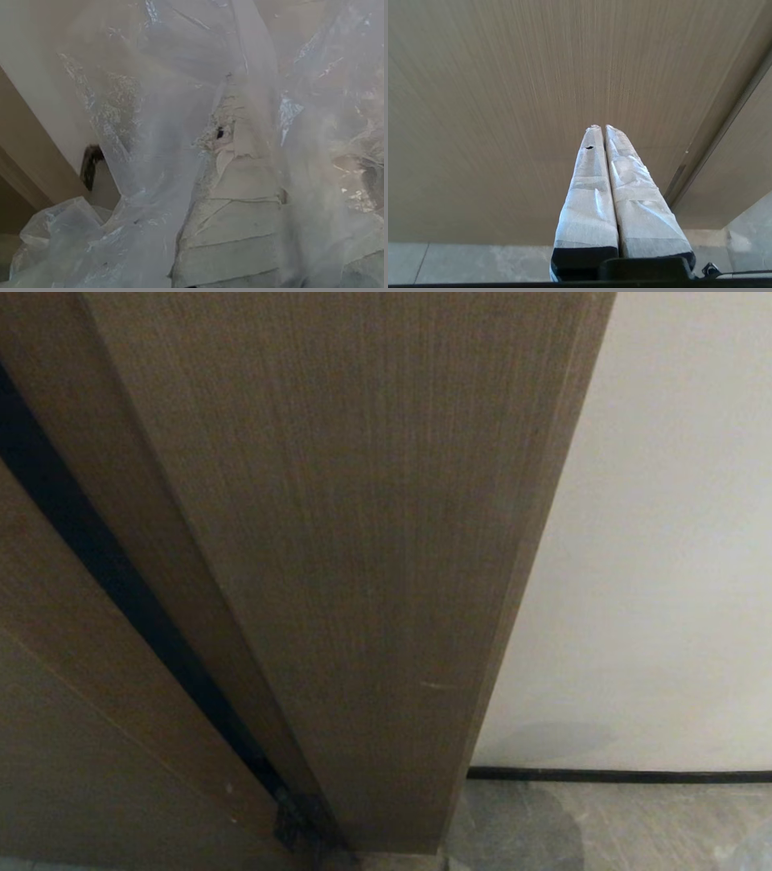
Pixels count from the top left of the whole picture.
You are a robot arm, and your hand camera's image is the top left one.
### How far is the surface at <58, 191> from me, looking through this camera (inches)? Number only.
29.1

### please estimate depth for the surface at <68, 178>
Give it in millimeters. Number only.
779

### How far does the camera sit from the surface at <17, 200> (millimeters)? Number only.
650

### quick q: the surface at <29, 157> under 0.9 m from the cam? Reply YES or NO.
YES

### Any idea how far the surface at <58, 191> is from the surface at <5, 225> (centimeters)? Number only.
11.5

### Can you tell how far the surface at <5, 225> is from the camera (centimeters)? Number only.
77.2

